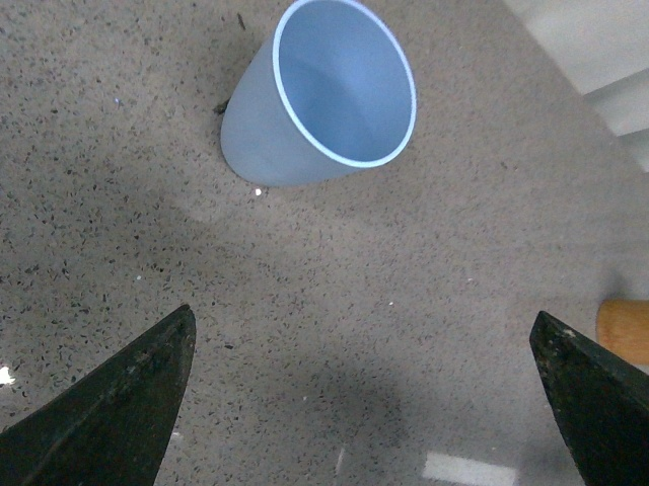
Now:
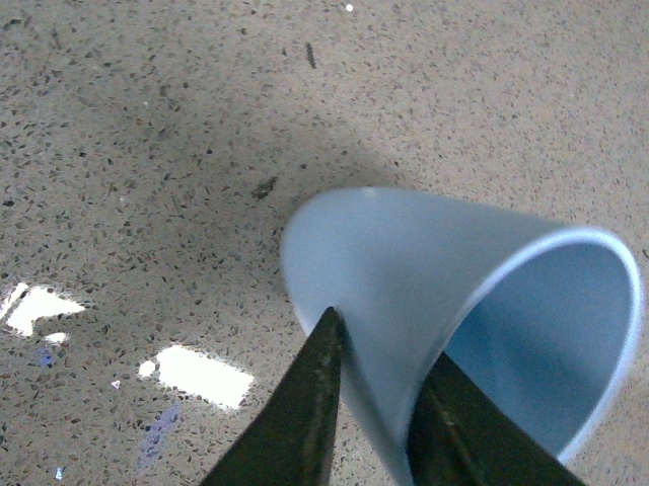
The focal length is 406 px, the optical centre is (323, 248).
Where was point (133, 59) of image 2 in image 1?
[126, 19]
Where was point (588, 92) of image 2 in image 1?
[440, 49]
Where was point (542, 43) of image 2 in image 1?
[400, 15]
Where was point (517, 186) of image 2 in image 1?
hidden
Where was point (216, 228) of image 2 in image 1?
[193, 130]
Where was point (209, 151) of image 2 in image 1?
[182, 79]
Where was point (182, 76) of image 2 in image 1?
[158, 31]
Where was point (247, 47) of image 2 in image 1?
[199, 13]
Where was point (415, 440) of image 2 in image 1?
on the gripper
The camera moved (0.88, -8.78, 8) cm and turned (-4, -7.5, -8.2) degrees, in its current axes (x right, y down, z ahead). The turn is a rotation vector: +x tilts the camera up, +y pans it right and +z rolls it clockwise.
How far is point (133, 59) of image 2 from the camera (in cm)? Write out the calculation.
Same point in image 1: (126, 19)
Lens distortion: small
Corrected for the turn = (126, 19) rotated by (4, 7.5, 8.2) degrees = (217, -30)
Parallax in y = -30 - 59 = -89 px
Pixels from centre = -30 - 248 = -278 px
Depth = (focal length · move down - pixels from centre · move ahead) / parallax = (406 · (-8.78) - (-278) · 8) / (-89) = (-3564.68 - (-2224)) / (-89) = -1340.68 / (-89) = 15.1 cm
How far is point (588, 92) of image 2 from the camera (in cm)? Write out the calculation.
Same point in image 1: (440, 49)
Lens distortion: small
Corrected for the turn = (440, 49) rotated by (4, 7.5, 8.2) degrees = (538, 25)
Parallax in y = 25 - 92 = -67 px
Pixels from centre = 25 - 248 = -223 px
Depth = (focal length · move down - pixels from centre · move ahead) / parallax = (406 · (-8.78) - (-223) · 8) / (-67) = (-3564.68 - (-1784)) / (-67) = -1780.68 / (-67) = 26.6 cm
